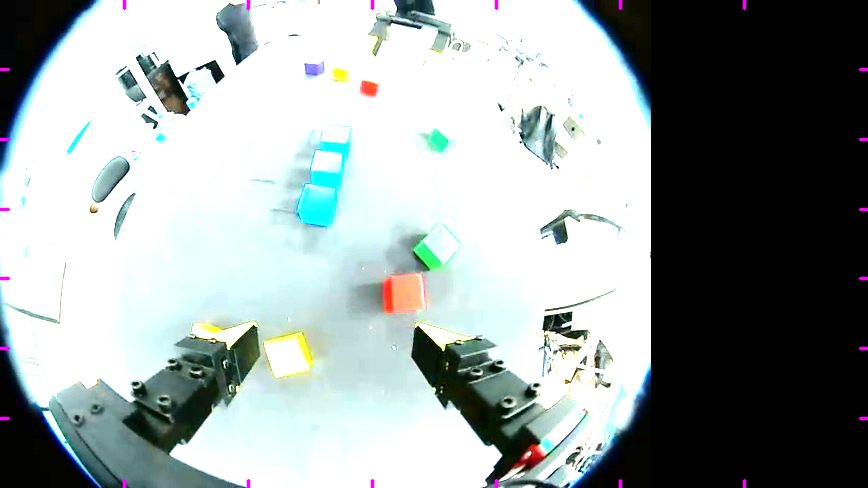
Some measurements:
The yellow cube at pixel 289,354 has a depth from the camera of sixteen centimetres.
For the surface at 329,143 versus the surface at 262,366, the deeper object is the surface at 329,143.
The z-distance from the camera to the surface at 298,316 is nineteen centimetres.
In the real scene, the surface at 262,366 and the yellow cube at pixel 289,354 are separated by five centimetres, point to point.
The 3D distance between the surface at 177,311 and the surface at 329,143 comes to twenty-seven centimetres.
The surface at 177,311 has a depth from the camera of nineteen centimetres.
